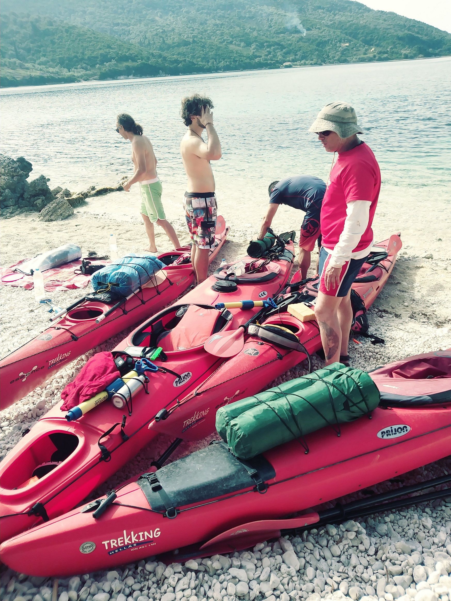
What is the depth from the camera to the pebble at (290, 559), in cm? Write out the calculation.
Edges: (287, 551), (296, 570)
Physical size across the line of sight ≈ 12.3 cm
Size in pixels = √((296 - 287)² + (570 - 551)²) = 21 px
Focal length ≈ 410 px
Depth = focal length × physical size / size in pixels = 410 × 12.3 / 21 = 240.1 cm
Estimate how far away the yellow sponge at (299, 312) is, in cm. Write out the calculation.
Edges: (287, 311), (313, 311)
Physical size across the line of sight ≈ 25.6 cm
Size in pixels = 313 - 287 = 26 px
Depth = focal length × physical size / size in pixels = 410 × 25.6 / 26 = 403.7 cm
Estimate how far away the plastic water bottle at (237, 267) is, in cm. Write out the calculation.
Edges: (226, 273), (245, 264)
Physical size across the line of sight ≈ 26.3 cm
Size in pixels = √((245 - 226)² + (273 - 264)²) = 21 px
Depth = focal length × physical size / size in pixels = 410 × 26.3 / 21 = 513.5 cm
